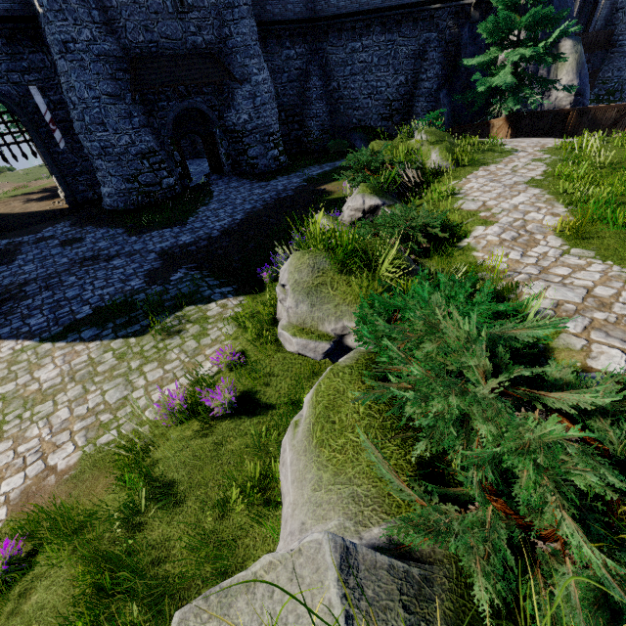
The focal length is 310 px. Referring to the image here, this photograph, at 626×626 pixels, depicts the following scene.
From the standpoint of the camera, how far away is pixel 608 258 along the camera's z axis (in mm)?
5098

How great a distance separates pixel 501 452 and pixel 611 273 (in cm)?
448

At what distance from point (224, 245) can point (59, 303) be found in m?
5.82

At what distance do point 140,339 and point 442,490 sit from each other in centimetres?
781

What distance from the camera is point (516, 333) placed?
2631mm

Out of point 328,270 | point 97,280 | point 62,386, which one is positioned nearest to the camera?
point 328,270

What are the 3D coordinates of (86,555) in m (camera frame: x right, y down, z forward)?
(-2.66, 2.84, 3.68)

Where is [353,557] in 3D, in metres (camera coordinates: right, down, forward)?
(0.22, 1.31, 1.67)

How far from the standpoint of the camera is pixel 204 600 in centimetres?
171

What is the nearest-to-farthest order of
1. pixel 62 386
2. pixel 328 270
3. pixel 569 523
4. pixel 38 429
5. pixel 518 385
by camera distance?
pixel 569 523
pixel 518 385
pixel 328 270
pixel 38 429
pixel 62 386

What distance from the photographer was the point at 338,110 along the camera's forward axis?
2458cm

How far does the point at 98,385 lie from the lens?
6.82 meters

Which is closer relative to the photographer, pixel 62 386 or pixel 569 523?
pixel 569 523

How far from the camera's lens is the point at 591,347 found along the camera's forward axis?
11.1 ft

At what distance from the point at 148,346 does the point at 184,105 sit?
16.8 meters

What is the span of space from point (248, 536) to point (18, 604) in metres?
2.77

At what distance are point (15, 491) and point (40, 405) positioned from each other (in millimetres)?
1891

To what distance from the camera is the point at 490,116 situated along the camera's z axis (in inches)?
722

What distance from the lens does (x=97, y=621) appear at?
11.4ft

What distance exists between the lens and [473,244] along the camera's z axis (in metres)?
6.04

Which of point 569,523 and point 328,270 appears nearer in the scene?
point 569,523

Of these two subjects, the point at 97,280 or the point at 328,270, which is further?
the point at 97,280

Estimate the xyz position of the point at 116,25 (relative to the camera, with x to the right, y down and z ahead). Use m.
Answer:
(-9.37, -13.72, 14.96)
